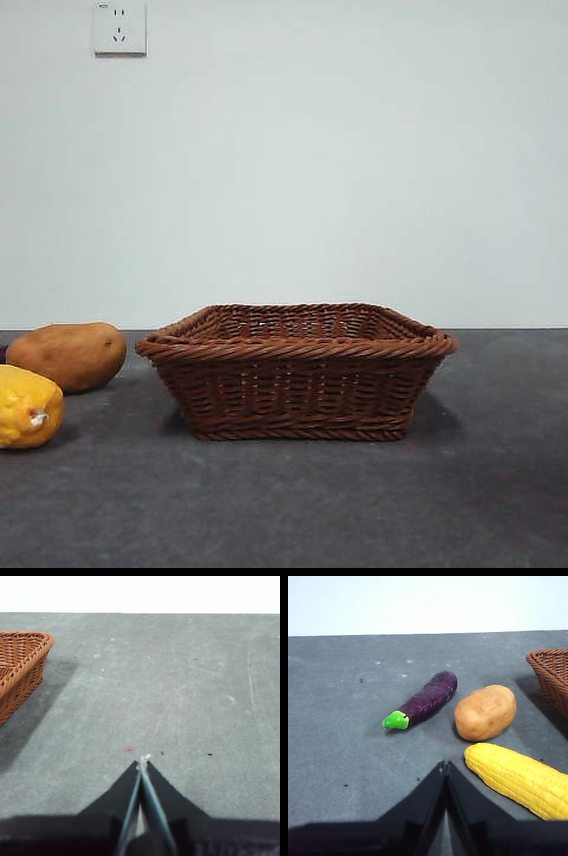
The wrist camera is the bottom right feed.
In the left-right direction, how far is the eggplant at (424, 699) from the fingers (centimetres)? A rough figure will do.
left 3

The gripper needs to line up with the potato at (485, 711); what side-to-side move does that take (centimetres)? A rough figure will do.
right 5

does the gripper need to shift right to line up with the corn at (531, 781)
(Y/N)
Y.

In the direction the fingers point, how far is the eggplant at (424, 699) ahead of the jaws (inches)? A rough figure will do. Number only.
9

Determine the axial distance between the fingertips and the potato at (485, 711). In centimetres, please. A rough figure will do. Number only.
18

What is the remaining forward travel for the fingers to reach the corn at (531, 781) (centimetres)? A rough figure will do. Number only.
8

